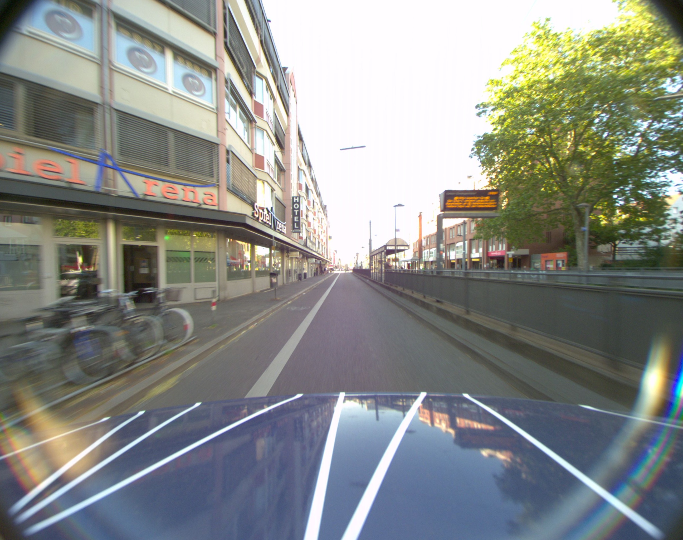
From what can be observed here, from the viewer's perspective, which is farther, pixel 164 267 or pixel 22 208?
pixel 164 267

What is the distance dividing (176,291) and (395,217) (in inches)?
421

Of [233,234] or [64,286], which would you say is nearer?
[64,286]

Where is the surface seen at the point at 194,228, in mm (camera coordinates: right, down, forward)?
(-5375, -1588, 8683)

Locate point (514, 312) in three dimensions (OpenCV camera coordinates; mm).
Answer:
(2666, 623, 3718)

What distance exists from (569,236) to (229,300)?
1603 inches

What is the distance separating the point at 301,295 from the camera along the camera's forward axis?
1414 centimetres

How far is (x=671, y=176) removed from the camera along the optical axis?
17.2 meters

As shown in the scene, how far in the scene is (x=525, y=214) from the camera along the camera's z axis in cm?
2203

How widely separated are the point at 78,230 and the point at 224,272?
16.0 ft

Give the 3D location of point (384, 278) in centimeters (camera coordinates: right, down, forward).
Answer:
(272, 39, 1579)

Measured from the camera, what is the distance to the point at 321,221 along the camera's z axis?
48641 mm

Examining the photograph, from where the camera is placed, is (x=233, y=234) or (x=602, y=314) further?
(x=233, y=234)

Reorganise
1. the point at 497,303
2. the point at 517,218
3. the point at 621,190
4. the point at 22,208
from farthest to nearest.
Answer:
the point at 517,218 → the point at 621,190 → the point at 22,208 → the point at 497,303

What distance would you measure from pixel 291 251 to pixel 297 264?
384 cm

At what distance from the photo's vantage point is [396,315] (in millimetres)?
8261

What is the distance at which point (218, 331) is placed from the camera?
20.1 feet

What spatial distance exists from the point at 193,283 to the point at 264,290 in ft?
19.9

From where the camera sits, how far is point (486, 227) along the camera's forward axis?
83.8 feet

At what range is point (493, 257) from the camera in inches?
1499

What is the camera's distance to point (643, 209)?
17.6 meters

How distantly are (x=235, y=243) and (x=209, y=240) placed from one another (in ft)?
5.87

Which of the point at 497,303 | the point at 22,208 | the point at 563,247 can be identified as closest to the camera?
the point at 497,303
